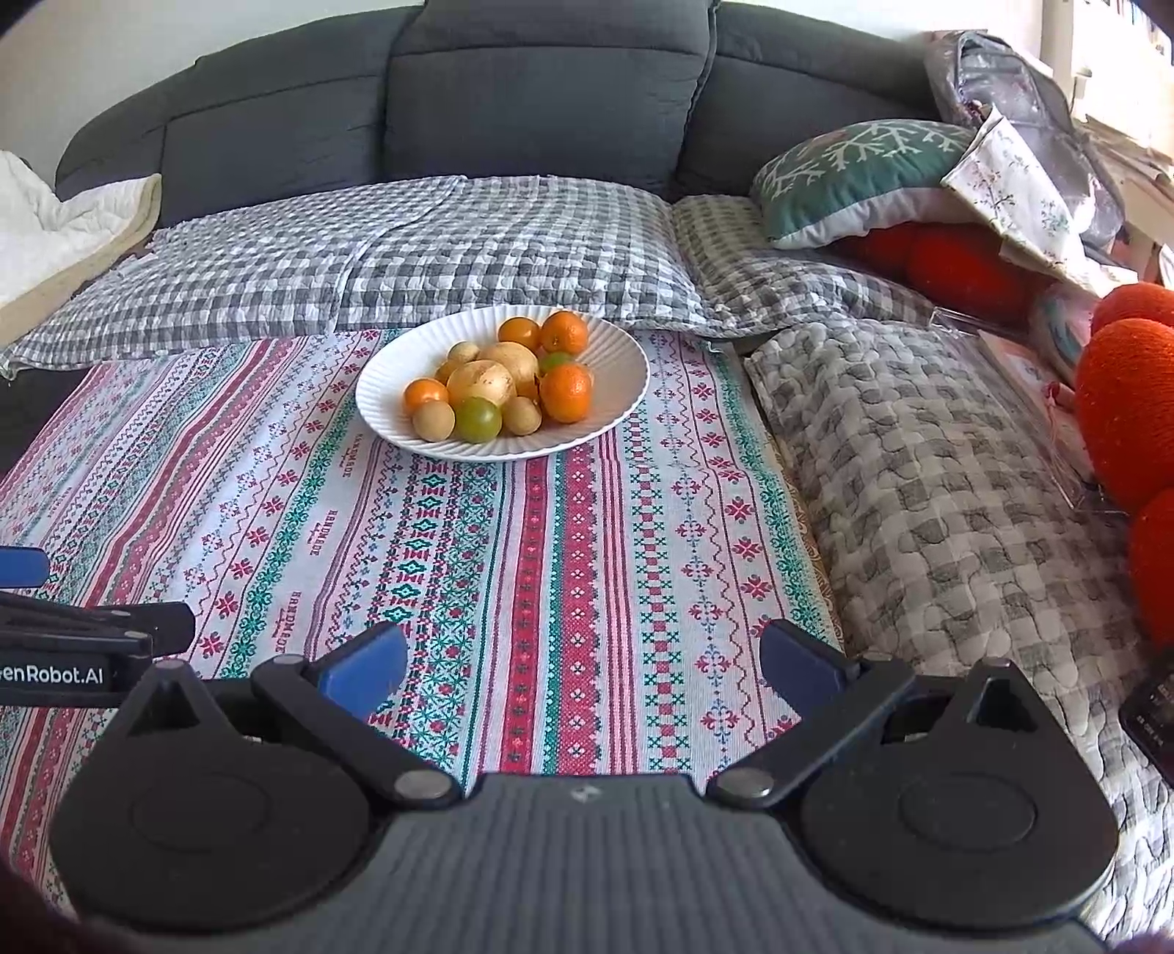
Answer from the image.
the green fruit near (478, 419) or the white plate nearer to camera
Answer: the green fruit
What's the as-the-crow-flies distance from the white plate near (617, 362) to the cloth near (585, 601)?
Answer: 199 millimetres
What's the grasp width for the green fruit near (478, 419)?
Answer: 29 millimetres
